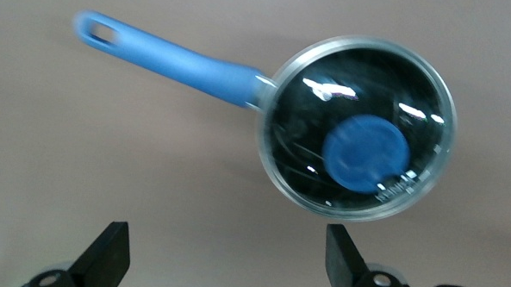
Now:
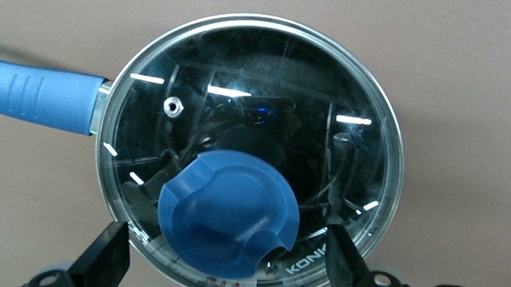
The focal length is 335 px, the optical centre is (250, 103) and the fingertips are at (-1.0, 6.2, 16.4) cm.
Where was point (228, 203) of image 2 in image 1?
[368, 146]
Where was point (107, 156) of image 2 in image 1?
[270, 122]
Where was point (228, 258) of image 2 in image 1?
[362, 178]
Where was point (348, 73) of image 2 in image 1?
[423, 76]
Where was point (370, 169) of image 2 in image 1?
[434, 134]
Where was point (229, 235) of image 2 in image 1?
[365, 165]
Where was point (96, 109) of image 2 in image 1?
[256, 91]
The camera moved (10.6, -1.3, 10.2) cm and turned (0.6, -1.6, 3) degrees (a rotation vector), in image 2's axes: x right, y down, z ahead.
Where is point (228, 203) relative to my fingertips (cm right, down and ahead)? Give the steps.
In image 1: (368, 146)
Lens distortion: small
Corrected for the turn = (368, 146) rotated by (-0.6, 1.6, -3) degrees = (381, 143)
Disparity in x = 381 − 228 = 153 px
Pixels from centre = 381 − 250 = 131 px
Depth = (focal length × move right − pixels from centre × move ahead) / disparity = (335 × 10.6 − 131 × 10.2) / 153 = (3551 − 1336.2) / 153 = 2214.8 / 153 = 14.5 cm
Right of the camera = (x − centre x) × depth / focal length = (228 − 250) × 14.5 / 335 = -1.0 cm
Down from the camera = (y − centre y) × depth / focal length = (203 − 103) × 14.5 / 335 = 4.3 cm
Offset = (right, down, depth) − fingertips = (-1.0, 4.3, 14.5) − (-1.0, 6.2, 16.4) = (0.0, -1.9, -1.9) cm
Between the fingers? no
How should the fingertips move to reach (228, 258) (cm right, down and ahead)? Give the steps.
In image 1: (362, 178)
Lens distortion: small
Corrected for the turn = (362, 178) rotated by (-0.6, 1.6, -3) degrees = (377, 176)
Disparity in x = 377 − 228 = 149 px
Pixels from centre = 377 − 250 = 127 px
Depth = (focal length × move right − pixels from centre × move ahead) / disparity = (335 × 10.6 − 127 × 10.2) / 149 = (3551 − 1295.4) / 149 = 2255.6 / 149 = 15.1 cm
Right of the camera = (x − centre x) × depth / focal length = (228 − 250) × 15.1 / 335 = -1.0 cm
Down from the camera = (y − centre y) × depth / focal length = (258 − 103) × 15.1 / 335 = 7.0 cm
Offset = (right, down, depth) − fingertips = (-1.0, 7.0, 15.1) − (-1.0, 6.2, 16.4) = (0.0, 0.8, -1.3) cm
Between the fingers? yes
